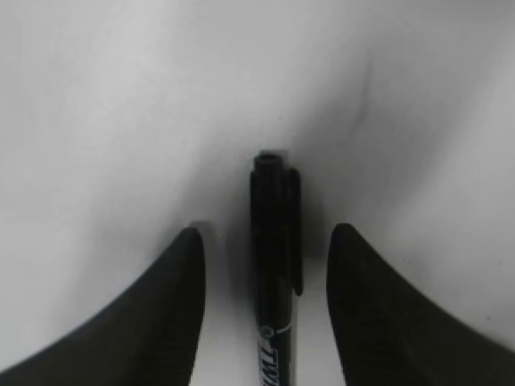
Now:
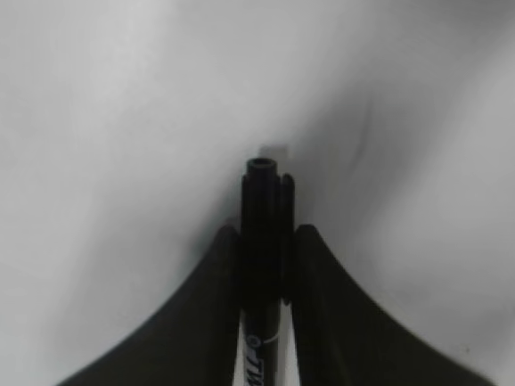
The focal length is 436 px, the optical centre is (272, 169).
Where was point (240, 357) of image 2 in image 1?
[253, 347]
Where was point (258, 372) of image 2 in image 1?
[273, 361]
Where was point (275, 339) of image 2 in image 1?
[287, 329]
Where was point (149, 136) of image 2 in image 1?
[140, 118]
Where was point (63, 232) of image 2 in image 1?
[59, 226]
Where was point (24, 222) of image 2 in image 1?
[17, 218]
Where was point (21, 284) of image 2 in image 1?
[21, 283]
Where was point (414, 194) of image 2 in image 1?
[432, 165]
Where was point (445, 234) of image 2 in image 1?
[467, 207]
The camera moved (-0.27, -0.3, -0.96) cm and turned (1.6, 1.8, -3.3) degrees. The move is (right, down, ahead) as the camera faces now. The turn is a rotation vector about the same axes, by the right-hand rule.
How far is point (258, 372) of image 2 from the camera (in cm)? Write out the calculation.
In image 1: (273, 361)
Lens distortion: small
With the camera's turn undone = (273, 361) rotated by (-1.6, -1.8, 3.3) degrees = (248, 375)
Parallax in x = 248 − 258 = -10 px
Pixels from centre = 248 − 272 = -24 px
Depth = (focal length × move right − pixels from centre × move ahead) / parallax = (436 × (-0.27) − (-24) × (-0.96)) / (-10) = (-117.72 − 23.04) / (-10) = -140.76 / (-10) = 14.1 cm
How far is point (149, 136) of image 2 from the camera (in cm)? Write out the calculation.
In image 1: (140, 118)
Lens distortion: small
With the camera's turn undone = (140, 118) rotated by (-1.6, -1.8, 3.3) degrees = (128, 122)
Parallax in x = 128 − 149 = -21 px
Pixels from centre = 128 − 272 = -144 px
Depth = (focal length × move right − pixels from centre × move ahead) / parallax = (436 × (-0.27) − (-144) × (-0.96)) / (-21) = (-117.72 − 138.24) / (-21) = -255.96 / (-21) = 12.2 cm
